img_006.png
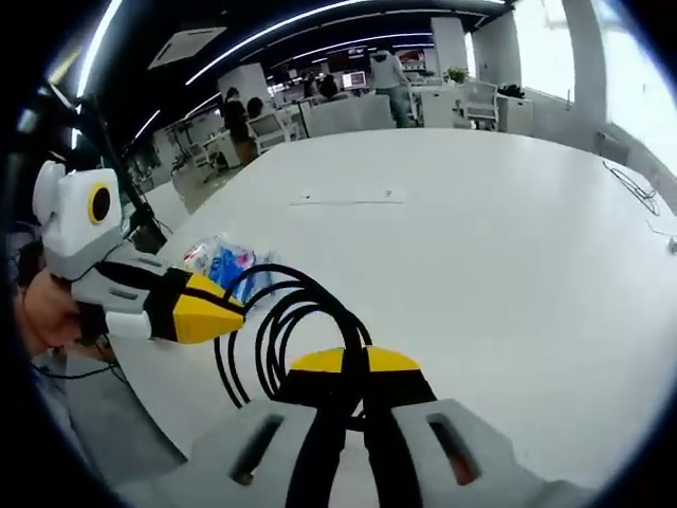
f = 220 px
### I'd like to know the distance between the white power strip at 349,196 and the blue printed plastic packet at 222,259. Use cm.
30.4 cm

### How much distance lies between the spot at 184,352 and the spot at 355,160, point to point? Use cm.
66.9 cm

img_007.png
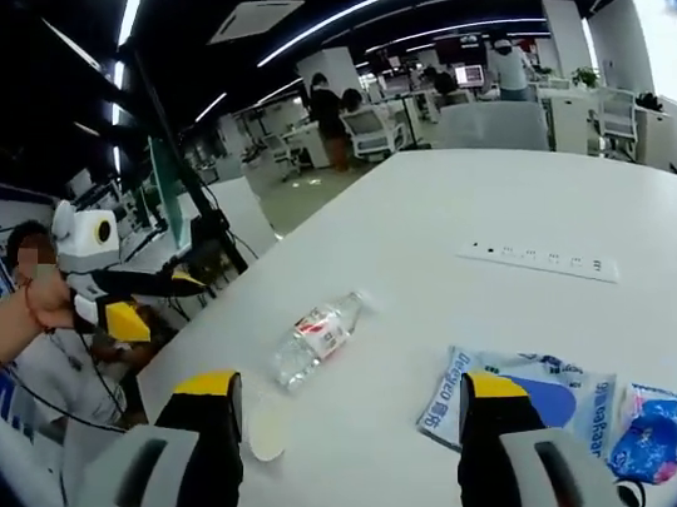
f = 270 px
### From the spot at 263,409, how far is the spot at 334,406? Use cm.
10.1 cm

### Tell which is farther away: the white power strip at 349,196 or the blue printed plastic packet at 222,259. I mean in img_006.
The white power strip

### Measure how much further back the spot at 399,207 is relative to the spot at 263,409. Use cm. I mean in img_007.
33.0 cm

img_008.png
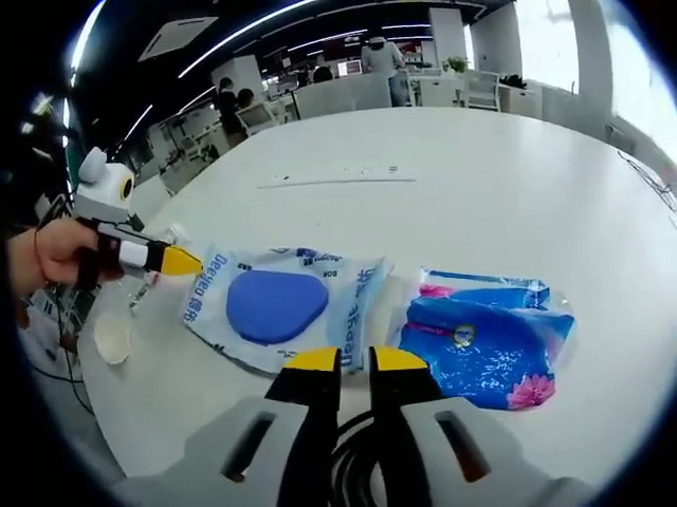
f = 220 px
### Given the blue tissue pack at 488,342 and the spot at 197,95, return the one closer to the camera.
The blue tissue pack at 488,342

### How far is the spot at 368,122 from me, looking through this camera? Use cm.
59.6 cm

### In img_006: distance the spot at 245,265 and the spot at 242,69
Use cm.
586.0 cm

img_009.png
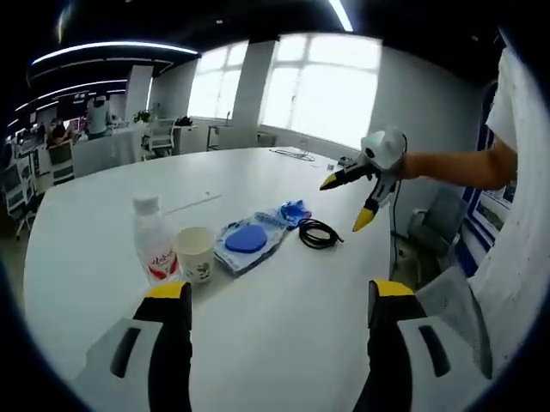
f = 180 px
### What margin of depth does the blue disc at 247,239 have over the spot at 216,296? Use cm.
14.0 cm

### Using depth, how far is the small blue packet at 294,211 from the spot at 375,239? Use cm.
28.6 cm

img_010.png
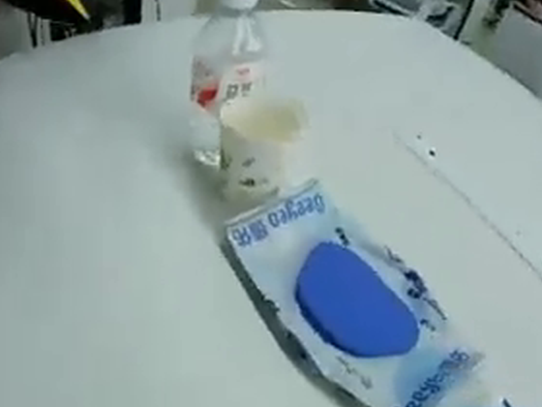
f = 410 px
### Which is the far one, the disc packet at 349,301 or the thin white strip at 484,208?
The thin white strip

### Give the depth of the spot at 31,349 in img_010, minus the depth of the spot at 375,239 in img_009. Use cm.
-28.8 cm

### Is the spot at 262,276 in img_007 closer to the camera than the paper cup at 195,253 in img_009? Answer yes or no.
No

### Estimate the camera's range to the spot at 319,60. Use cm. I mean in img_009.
201.5 cm

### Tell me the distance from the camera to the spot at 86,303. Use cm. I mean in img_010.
27.0 cm

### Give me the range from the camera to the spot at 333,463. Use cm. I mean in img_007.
21.4 cm

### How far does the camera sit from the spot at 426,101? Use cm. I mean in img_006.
226.3 cm

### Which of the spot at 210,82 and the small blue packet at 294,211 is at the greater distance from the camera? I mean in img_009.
The spot at 210,82

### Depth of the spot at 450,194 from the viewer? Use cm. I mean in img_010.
43.8 cm

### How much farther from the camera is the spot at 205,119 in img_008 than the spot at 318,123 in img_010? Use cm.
309.3 cm

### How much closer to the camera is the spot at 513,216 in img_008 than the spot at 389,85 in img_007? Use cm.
270.3 cm

